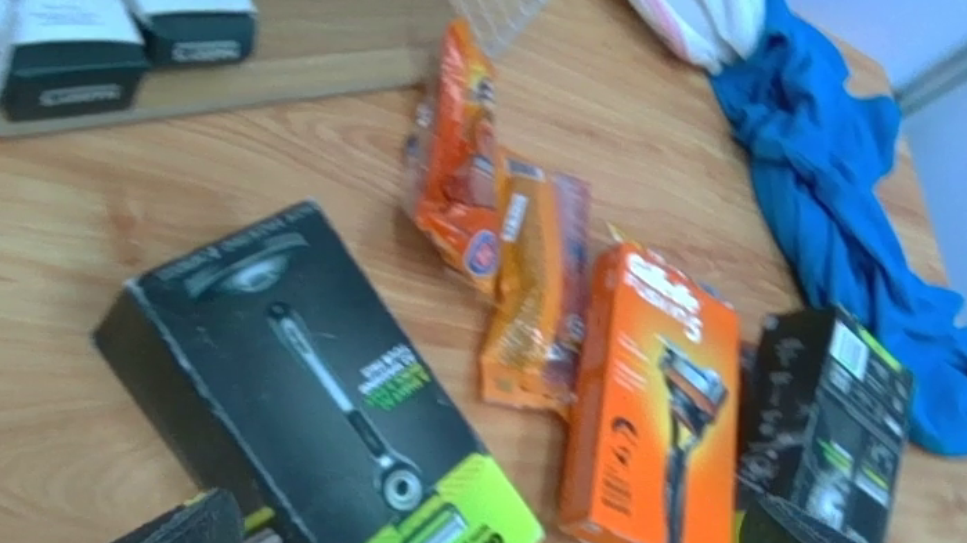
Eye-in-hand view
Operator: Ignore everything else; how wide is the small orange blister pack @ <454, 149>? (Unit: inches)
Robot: Somewhere near 2.0 inches.
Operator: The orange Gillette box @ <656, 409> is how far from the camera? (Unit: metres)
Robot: I'd say 0.489 metres.
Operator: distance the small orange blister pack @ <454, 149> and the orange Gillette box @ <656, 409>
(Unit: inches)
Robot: It comes to 7.1 inches.
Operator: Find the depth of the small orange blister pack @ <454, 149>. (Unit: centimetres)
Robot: Approximately 49.1 centimetres.
